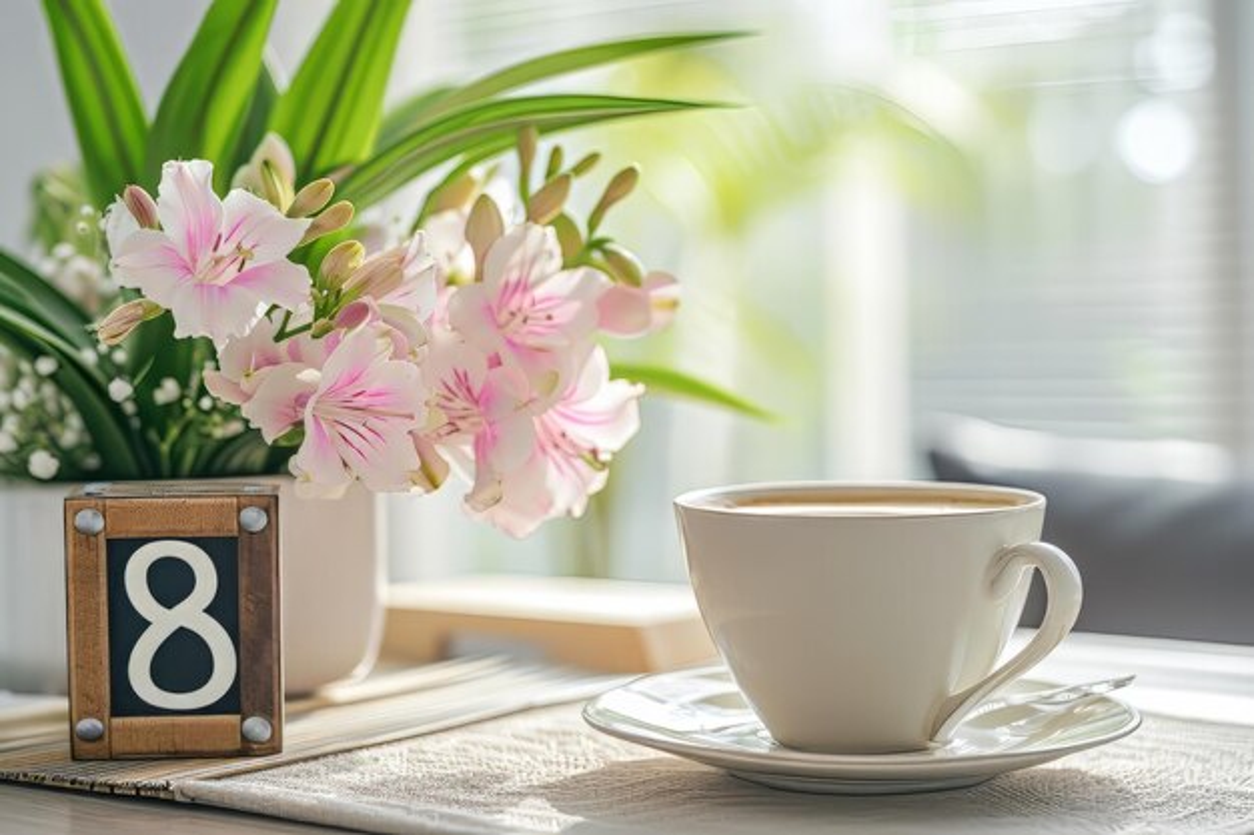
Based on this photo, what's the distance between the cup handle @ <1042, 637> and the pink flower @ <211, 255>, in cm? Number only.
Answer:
26.3
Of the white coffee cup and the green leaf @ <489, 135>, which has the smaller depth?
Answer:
white coffee cup
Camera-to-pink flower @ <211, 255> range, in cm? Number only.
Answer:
78.5
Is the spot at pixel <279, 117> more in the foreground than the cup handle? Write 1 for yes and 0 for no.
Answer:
0
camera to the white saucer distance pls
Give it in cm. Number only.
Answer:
72.5
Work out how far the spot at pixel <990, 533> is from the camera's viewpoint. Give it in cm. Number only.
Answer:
73.6
